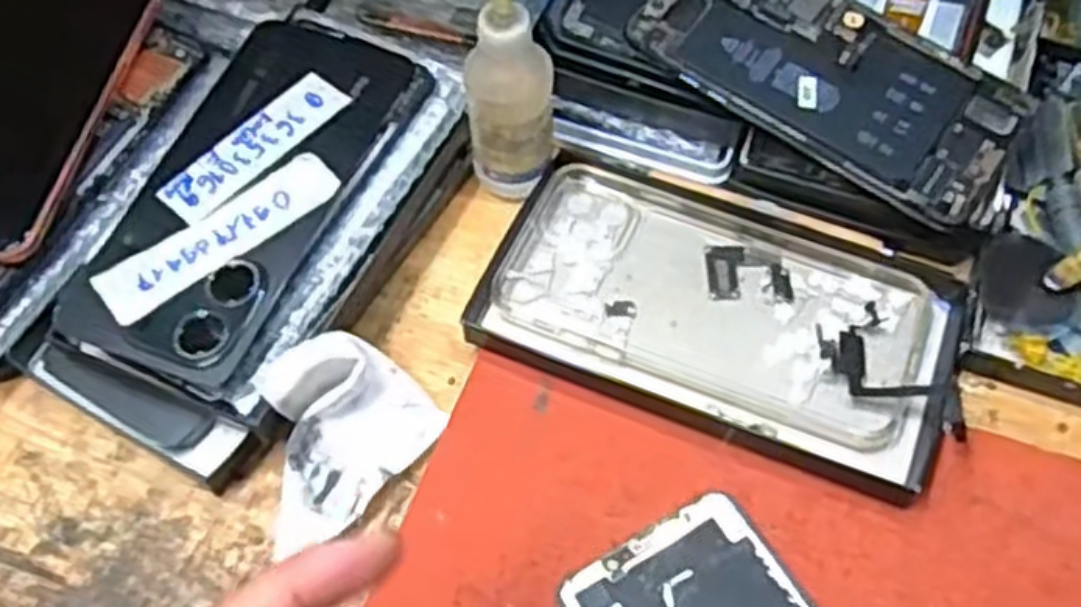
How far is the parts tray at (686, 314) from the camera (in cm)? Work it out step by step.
Opposite edges: (491, 256), (964, 432)
Real span parallel to the image plane ≈ 20.1 cm
Apparent span = √((964 - 491)² + (432 - 256)²) = 505 px
Focal length ≈ 1050 px
Distance from the camera = focal length × real span / apparent span = 1050 × 20.1 / 505 = 41.8 cm
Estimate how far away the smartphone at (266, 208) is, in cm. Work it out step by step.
Opposite edges: (352, 36), (126, 363)
Real span parallel to the image plane ≈ 15.6 cm
Apparent span = √((352 - 126)² + (363 - 36)²) = 397 px
Distance from the camera = focal length × real span / apparent span = 1050 × 15.6 / 397 = 41.3 cm
